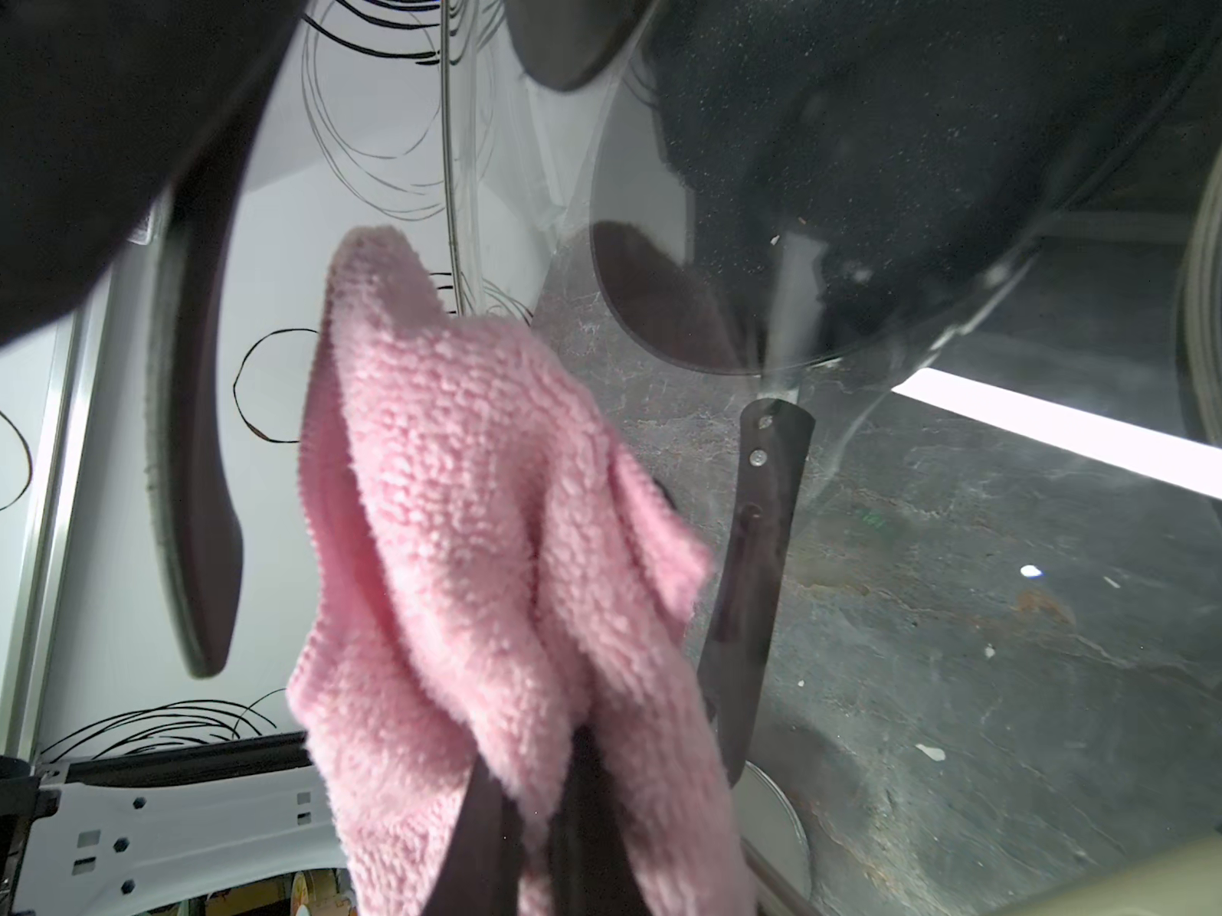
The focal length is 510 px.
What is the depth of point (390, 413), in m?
0.079
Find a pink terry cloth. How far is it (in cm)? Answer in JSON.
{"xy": [454, 476], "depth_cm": 7.8}
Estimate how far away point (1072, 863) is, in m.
0.213
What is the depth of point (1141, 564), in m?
0.211
